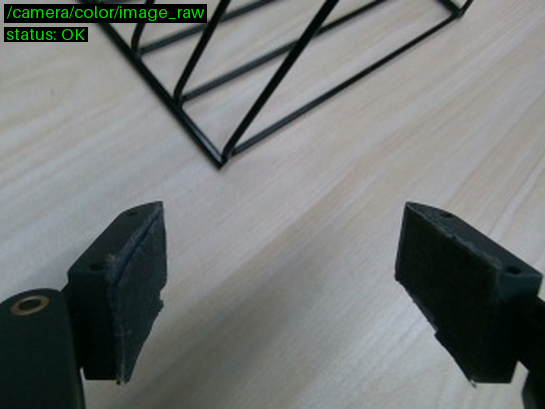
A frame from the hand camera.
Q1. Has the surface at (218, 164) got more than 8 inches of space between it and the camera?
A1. no

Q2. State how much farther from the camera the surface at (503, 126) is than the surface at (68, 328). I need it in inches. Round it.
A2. about 6 inches

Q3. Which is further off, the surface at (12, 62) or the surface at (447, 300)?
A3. the surface at (12, 62)

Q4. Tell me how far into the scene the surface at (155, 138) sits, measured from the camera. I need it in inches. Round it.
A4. about 6 inches

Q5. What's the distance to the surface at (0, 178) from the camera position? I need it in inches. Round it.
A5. about 5 inches

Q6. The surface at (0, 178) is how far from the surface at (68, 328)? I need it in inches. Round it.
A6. about 4 inches

